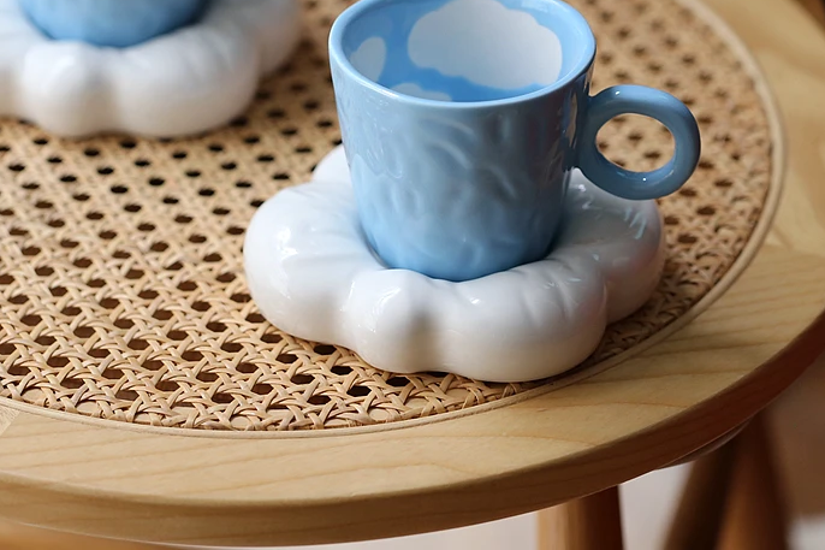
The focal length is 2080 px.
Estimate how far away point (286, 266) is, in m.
0.676
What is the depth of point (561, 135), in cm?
65.6
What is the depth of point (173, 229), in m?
0.741
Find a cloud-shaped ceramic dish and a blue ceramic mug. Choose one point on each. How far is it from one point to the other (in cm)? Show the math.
Cloud-shaped ceramic dish: pixel (443, 313), depth ≈ 65.7 cm
Blue ceramic mug: pixel (478, 123), depth ≈ 63.7 cm
Gap across the image ≈ 6.1 cm
Depth gap = 65.7 − 63.7 = 2.0 cm
Distance = √(gap across the image² + depth gap²) = √(6.1² + 2.0²) = 6.4 cm
